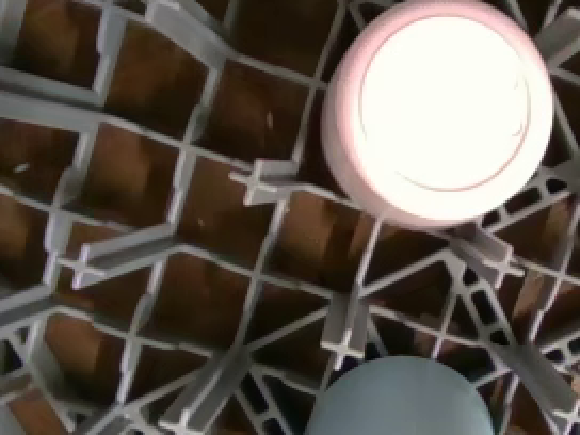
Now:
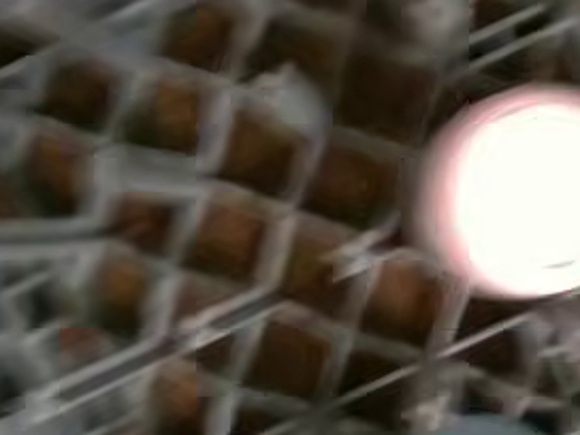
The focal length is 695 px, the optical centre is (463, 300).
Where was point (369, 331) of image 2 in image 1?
[278, 273]
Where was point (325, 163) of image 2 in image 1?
[221, 95]
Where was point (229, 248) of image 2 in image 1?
[122, 192]
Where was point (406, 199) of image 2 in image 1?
[312, 132]
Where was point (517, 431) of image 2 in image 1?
[434, 370]
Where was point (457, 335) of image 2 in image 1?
[370, 274]
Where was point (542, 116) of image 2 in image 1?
[441, 23]
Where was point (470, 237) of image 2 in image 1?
[369, 158]
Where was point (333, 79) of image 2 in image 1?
[227, 5]
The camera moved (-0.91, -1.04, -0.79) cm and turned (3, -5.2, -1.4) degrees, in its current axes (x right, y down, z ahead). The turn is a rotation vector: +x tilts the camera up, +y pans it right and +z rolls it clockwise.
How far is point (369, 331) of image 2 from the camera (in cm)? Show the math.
Match in image 1: (278, 273)
Lens distortion: small
With the camera's turn undone = (278, 273) rotated by (-3, 5.2, 1.4) degrees = (345, 306)
Disparity in y = 306 - 331 = -25 px
Pixels from centre = 306 - 300 = 6 px
Depth = (focal length * move down - pixels from centre * move ahead) / disparity = (695 * (-1.04) - 6 * (-0.79)) / (-25) = (-722.8 - (-4.74)) / (-25) = -718.06 / (-25) = 28.7 cm
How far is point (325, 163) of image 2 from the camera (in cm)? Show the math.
Match in image 1: (221, 95)
Lens distortion: small
With the camera's turn undone = (221, 95) rotated by (-3, 5.2, 1.4) degrees = (297, 134)
Disparity in y = 134 - 163 = -29 px
Pixels from centre = 134 - 300 = -166 px
Depth = (focal length * move down - pixels from centre * move ahead) / disparity = (695 * (-1.04) - (-166) * (-0.79)) / (-29) = (-722.8 - 131.14) / (-29) = -853.94 / (-29) = 29.4 cm
